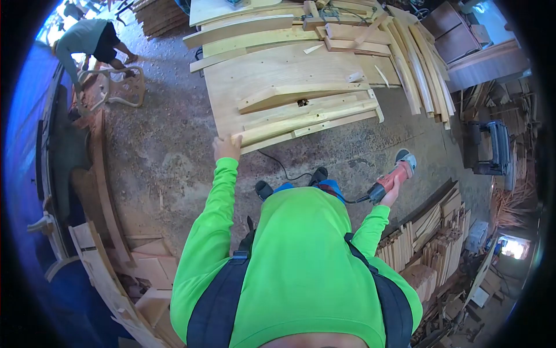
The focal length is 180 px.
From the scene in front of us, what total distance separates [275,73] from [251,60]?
0.122 metres

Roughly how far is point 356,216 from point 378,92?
1247mm

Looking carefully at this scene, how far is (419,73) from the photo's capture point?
643 millimetres

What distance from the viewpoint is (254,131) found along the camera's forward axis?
0.625 metres

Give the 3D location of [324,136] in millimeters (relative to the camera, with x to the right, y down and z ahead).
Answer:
(409, -275, 1478)

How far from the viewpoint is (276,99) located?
0.663 m

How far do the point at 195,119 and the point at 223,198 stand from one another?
1221 mm

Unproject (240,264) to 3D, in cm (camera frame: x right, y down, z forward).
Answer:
(-6.2, 16.6, 27.1)

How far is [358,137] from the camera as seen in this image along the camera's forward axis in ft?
4.895

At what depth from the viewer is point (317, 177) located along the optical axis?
4.854ft

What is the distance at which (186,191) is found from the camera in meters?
1.397

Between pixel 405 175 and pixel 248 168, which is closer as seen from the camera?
pixel 405 175

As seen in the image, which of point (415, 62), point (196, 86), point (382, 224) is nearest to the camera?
point (382, 224)

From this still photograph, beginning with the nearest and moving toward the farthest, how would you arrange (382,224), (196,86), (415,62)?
(382,224) → (415,62) → (196,86)

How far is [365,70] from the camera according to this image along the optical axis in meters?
0.734

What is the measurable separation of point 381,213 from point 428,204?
1.703 meters

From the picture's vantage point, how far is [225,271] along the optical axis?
0.244 metres

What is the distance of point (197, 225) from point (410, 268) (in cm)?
210.0

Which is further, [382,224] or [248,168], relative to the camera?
[248,168]

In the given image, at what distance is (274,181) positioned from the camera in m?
1.439

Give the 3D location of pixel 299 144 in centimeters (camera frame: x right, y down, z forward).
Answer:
(19.1, -19.3, 147.7)

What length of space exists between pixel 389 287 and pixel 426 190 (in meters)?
2.014
